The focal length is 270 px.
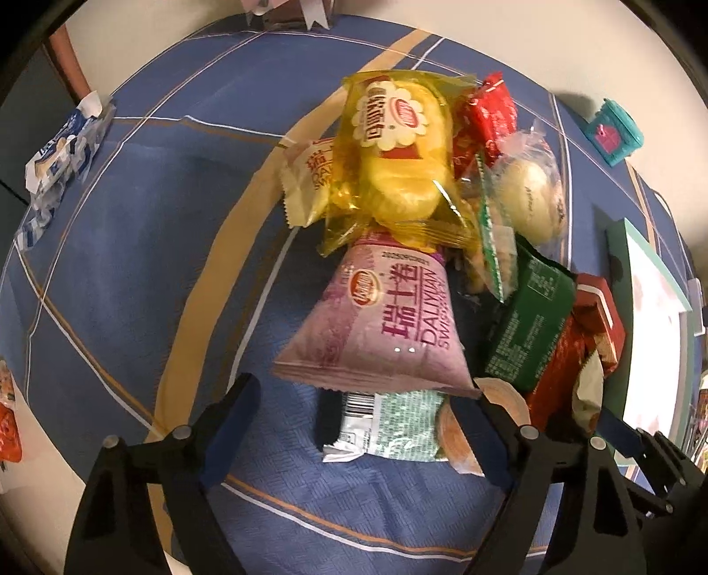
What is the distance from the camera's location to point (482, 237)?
10.6cm

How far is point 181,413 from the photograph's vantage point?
0.125 m

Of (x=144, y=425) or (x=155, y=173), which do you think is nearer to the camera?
(x=144, y=425)

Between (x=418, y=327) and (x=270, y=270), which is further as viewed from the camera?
(x=270, y=270)

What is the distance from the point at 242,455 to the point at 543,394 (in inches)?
6.85

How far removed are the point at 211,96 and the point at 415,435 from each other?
1.064ft

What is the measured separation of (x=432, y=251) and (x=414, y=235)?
0.010 metres

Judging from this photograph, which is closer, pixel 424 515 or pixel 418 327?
pixel 418 327

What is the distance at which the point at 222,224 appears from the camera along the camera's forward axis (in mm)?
153

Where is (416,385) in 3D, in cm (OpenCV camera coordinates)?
(1.8, 2.4, 7.4)

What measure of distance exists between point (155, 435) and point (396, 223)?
0.177 meters

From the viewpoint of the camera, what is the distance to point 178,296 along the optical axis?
141 millimetres

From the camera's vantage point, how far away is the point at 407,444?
0.365ft

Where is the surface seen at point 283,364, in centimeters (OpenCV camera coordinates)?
(-2.2, 1.9, 8.2)

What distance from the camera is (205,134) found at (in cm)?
17.1

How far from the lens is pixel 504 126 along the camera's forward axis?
11.9 cm

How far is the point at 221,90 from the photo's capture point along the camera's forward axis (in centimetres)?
18.8

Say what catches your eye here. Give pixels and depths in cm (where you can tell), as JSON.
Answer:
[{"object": "crumpled blue-white wrapper", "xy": [61, 150]}, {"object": "blue checked cloth", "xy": [132, 265], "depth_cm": 14.2}, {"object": "green-white packet", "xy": [390, 424], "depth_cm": 11.1}, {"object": "yellow packet", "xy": [393, 155], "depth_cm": 9.2}]
